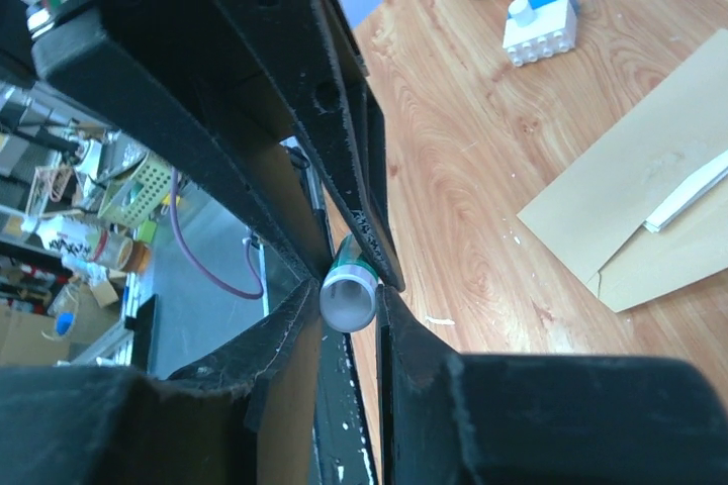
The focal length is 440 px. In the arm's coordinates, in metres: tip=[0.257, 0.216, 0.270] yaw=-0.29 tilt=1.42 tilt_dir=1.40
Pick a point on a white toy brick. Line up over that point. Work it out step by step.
White toy brick: at (541, 29)
Spot straight below the gripper: (348, 292)
Error right in the picture ≈ 0.056 m
Error up in the picture ≈ 0.339 m
Picture right, in the arm's axes = (cos(yaw), sin(yaw)) = (cos(-0.29), sin(-0.29)) = (0.958, -0.286)
Picture up, in the arm's axes = (-sin(yaw), cos(yaw)) = (0.286, 0.958)
Move = error right * picture right + error up * picture up = 0.056 * (0.958, -0.286) + 0.339 * (0.286, 0.958) = (0.151, 0.309) m
Target = tip + move = (0.257, 0.216) + (0.151, 0.309) = (0.408, 0.525) m
Length of the move = sqrt(0.151^2 + 0.309^2) = 0.344 m
Lined up before moving (within 0.02 m)? 0.344 >= 0.02, so no
